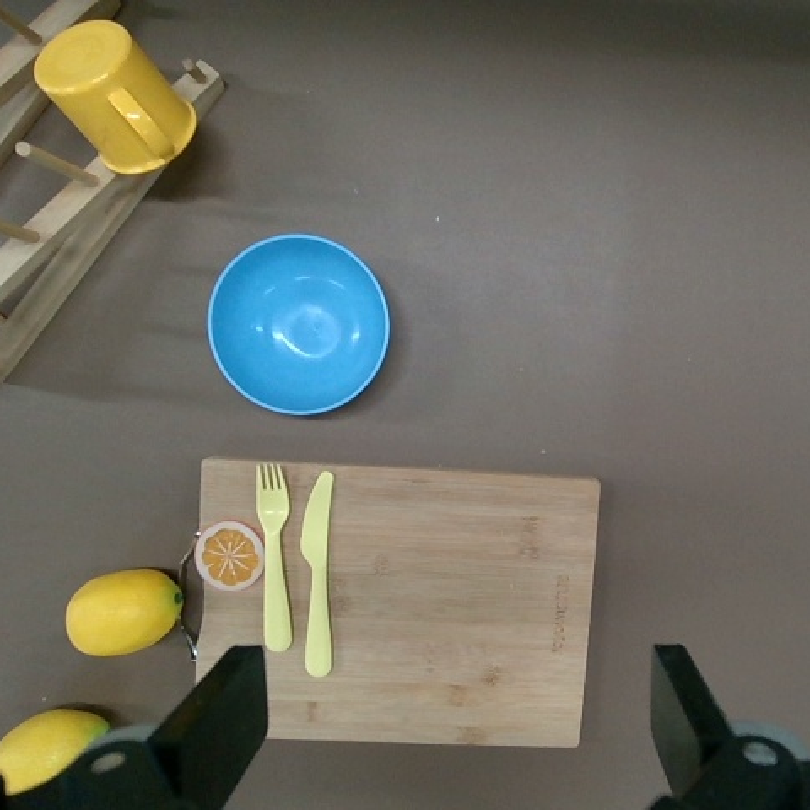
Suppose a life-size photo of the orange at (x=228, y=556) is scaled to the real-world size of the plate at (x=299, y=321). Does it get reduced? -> no
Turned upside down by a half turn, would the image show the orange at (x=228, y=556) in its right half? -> yes
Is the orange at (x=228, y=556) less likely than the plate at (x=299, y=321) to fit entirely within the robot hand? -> no
